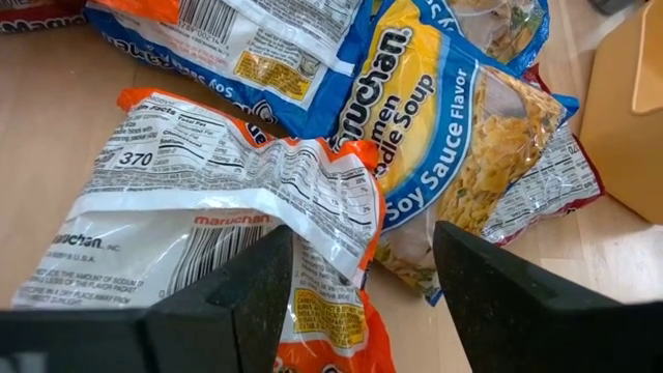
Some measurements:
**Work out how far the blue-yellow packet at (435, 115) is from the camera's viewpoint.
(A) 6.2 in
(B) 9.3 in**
(A) 6.2 in

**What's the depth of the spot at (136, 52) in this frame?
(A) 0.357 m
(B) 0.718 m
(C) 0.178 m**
(C) 0.178 m

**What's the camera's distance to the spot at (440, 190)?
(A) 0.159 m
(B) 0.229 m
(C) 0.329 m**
(A) 0.159 m

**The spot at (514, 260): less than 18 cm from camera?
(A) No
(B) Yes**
(B) Yes

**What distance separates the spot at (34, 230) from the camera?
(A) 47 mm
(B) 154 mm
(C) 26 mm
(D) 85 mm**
(B) 154 mm

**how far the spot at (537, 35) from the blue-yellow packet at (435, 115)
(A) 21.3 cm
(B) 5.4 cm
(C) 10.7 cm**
(C) 10.7 cm

